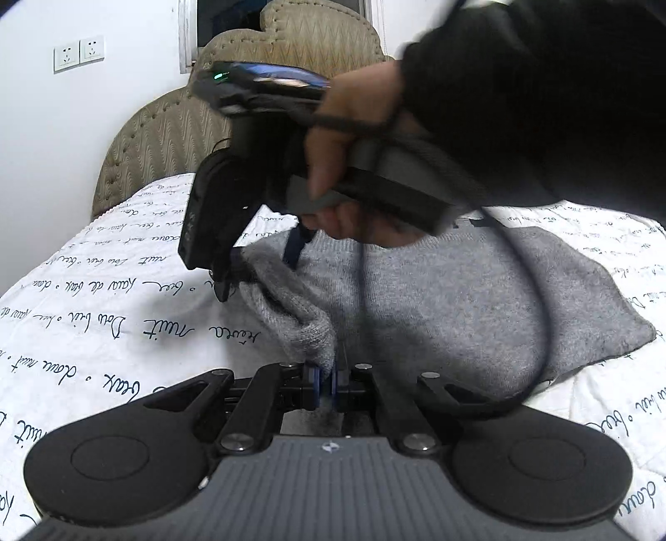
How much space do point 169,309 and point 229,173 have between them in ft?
0.501

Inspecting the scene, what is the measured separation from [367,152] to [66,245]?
54.0 centimetres

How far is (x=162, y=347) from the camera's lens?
211 millimetres

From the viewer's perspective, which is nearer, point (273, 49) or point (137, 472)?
point (137, 472)

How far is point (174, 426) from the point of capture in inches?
2.40

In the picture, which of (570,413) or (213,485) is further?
(570,413)

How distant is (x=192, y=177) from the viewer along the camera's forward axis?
2.327 ft

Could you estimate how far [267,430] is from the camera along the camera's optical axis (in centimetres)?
6.6

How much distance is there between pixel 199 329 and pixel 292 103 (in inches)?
7.11

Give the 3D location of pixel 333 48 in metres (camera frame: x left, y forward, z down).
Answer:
(-0.023, 1.148, -1.073)

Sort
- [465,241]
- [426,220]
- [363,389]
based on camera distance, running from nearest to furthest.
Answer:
[363,389] < [426,220] < [465,241]

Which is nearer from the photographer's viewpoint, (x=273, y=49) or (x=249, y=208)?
(x=249, y=208)

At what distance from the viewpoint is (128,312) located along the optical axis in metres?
0.245

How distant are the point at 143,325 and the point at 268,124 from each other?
19.6cm

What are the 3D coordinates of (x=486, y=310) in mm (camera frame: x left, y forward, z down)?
(-129, 230, 25)

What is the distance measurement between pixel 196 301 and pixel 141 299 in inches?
2.45

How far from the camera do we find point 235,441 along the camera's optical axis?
60 mm

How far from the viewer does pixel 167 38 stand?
692 millimetres

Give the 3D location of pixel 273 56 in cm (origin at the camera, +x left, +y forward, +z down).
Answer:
(21.4, 95.7, -86.2)

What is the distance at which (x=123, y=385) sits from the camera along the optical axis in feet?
0.571

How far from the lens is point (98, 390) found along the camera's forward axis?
166mm

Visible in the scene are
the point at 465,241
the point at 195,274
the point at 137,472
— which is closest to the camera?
the point at 137,472

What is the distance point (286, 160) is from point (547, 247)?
32.5 cm
